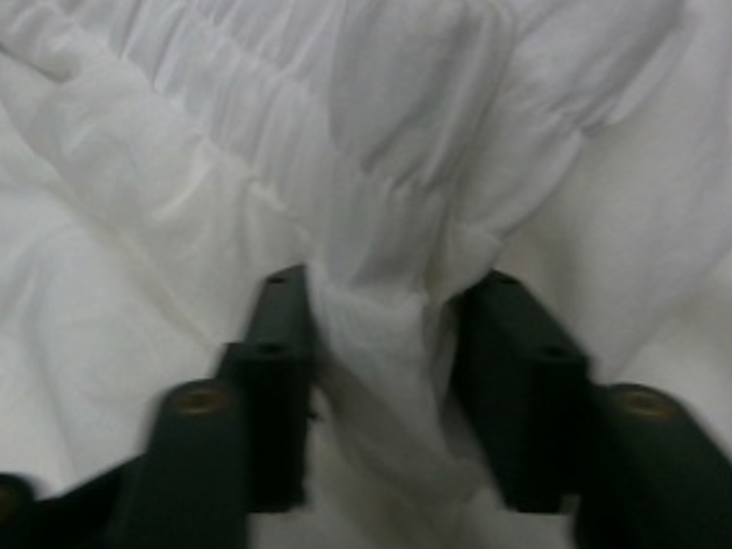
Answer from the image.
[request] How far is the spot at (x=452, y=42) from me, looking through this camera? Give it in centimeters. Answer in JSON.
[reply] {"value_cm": 7.5}
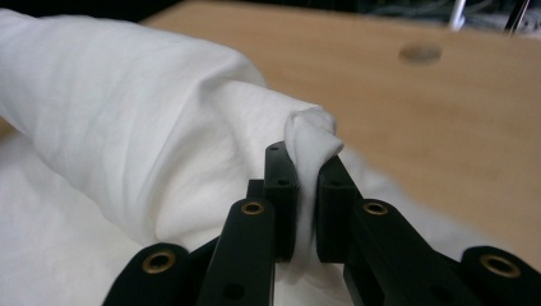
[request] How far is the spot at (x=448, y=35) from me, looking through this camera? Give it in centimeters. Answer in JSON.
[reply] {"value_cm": 40.9}
